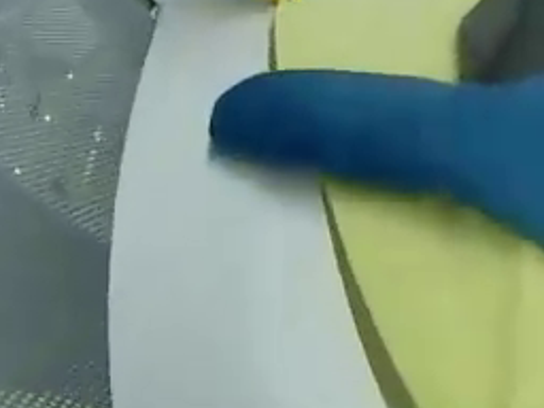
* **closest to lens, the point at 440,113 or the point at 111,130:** the point at 440,113
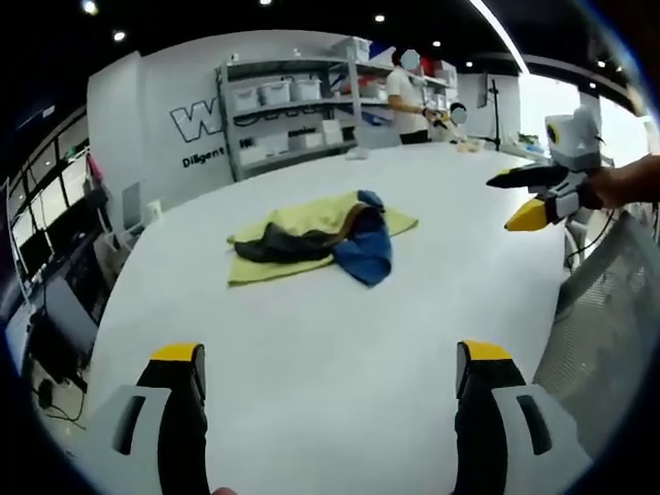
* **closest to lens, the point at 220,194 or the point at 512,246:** the point at 512,246
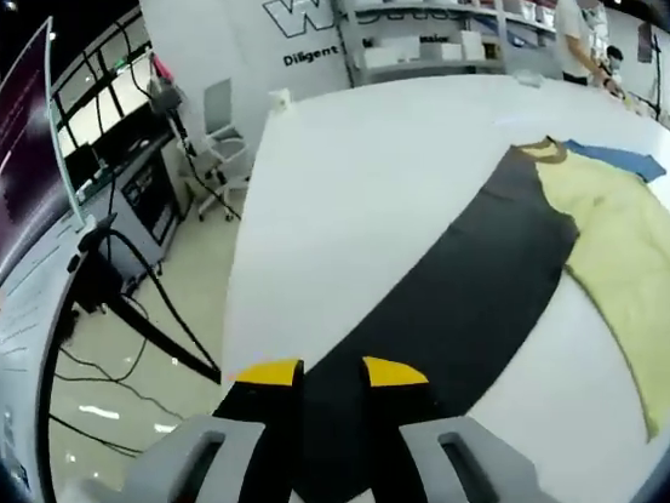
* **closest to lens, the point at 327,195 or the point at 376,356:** the point at 376,356
